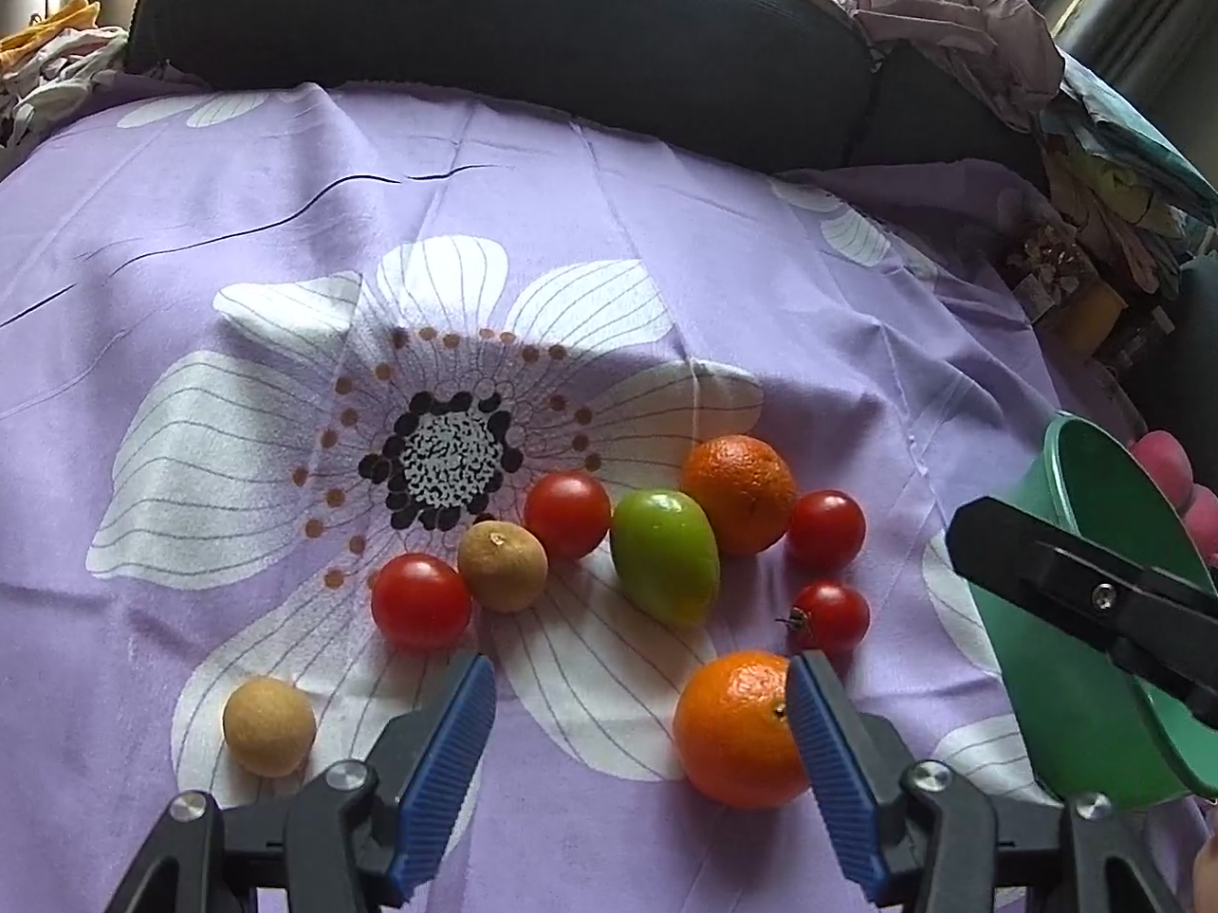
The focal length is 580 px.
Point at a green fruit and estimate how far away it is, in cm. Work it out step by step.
Position in the image: (665, 551)
Edge pixels: (664, 490), (664, 622)
Size in pixels = 622 - 490 = 132 px
Real size ≈ 4.1 cm
Distance = focal length · real size / size in pixels = 580 · 4.1 / 132 = 18.0 cm
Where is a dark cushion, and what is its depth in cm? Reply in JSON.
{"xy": [607, 21], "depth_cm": 36.0}
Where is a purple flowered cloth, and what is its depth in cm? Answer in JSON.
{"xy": [238, 350], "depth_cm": 15.2}
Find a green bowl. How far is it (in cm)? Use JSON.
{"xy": [1102, 731], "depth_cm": 15.2}
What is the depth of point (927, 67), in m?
0.43
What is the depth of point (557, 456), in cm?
19.8
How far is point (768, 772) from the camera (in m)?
0.14
